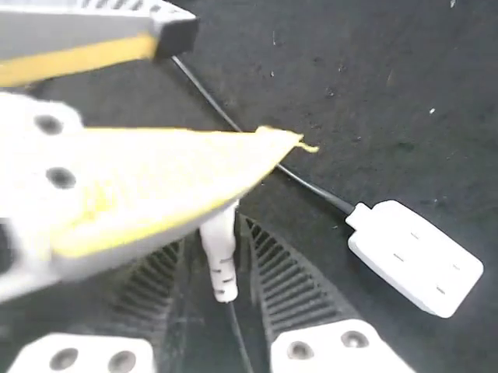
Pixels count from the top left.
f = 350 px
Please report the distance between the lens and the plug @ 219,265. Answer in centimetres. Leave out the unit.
11.7
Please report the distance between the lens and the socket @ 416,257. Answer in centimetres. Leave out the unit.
14.9
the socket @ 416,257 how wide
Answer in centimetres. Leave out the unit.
3.1
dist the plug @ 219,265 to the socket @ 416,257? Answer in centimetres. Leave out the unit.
8.6
